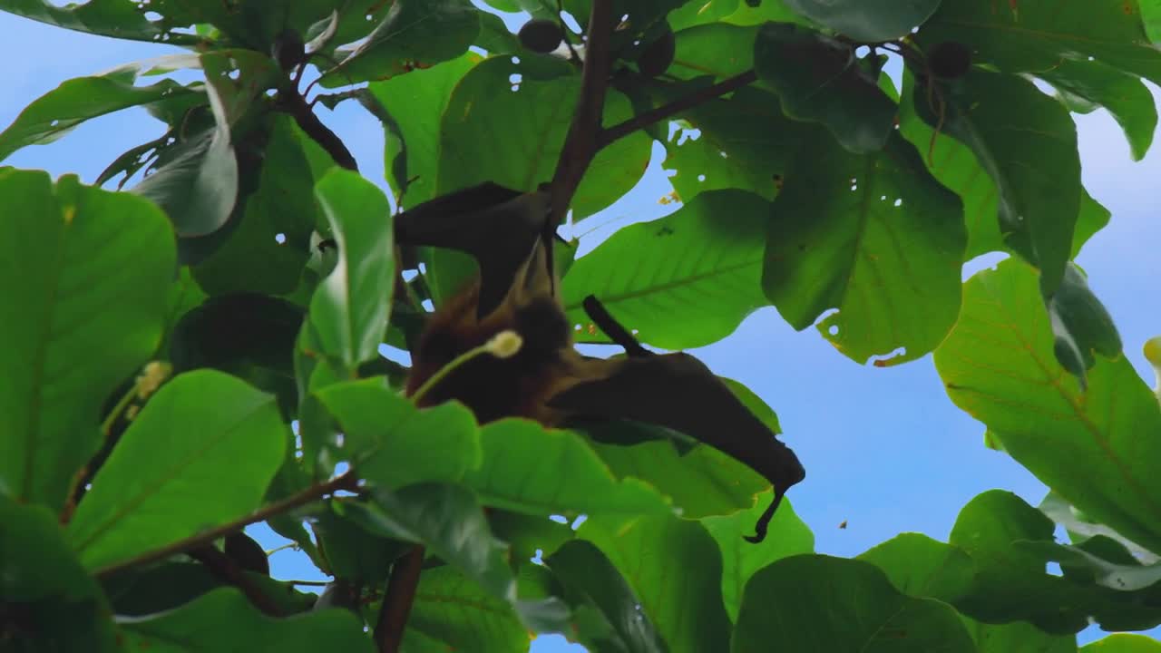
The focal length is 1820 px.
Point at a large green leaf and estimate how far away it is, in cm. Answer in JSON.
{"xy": [243, 628], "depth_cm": 127.1}
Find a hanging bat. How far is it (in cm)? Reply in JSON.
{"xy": [551, 351], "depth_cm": 162.0}
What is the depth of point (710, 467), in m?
2.001
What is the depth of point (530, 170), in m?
1.979
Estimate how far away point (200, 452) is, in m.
1.212
